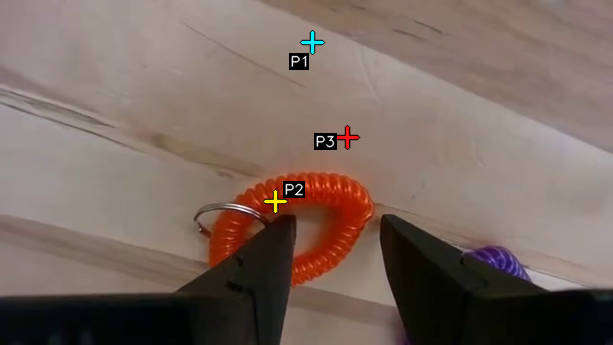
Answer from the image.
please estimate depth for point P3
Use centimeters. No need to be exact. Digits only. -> 9
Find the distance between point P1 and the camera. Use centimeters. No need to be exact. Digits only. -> 8
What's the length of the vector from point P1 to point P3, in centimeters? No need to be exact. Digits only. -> 3
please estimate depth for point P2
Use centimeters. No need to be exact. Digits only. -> 10
